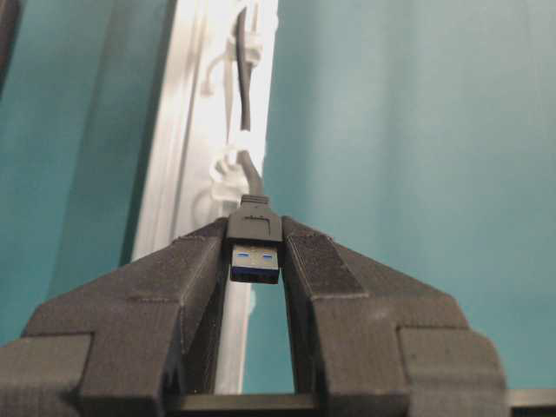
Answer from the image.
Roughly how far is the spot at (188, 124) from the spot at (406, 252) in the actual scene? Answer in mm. 142 mm.
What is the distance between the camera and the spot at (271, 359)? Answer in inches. 11.2 in.
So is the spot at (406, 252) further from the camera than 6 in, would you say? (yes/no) Yes.
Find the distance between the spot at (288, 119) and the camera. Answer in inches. 13.3 in.
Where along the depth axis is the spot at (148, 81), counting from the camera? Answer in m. 0.336 m.
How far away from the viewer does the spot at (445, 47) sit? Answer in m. 0.373 m.
